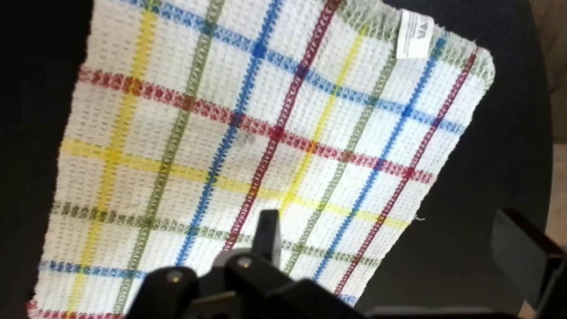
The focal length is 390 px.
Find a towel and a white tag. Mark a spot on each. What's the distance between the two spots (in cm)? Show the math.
Towel: pixel (184, 156), depth ≈ 24.2 cm
White tag: pixel (415, 35), depth ≈ 25.2 cm
Gap in the image plane ≈ 16.4 cm
Depth gap = 25.2 - 24.2 = 1.0 cm
Straight-line distance = sqrt(gap in the image plane^2 + depth gap^2) = sqrt(16.4^2 + 1.0^2) = 16.4 cm
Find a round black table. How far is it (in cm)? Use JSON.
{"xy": [498, 145], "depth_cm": 32.6}
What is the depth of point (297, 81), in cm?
24.4
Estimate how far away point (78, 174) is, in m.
0.23
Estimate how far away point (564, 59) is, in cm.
123.6
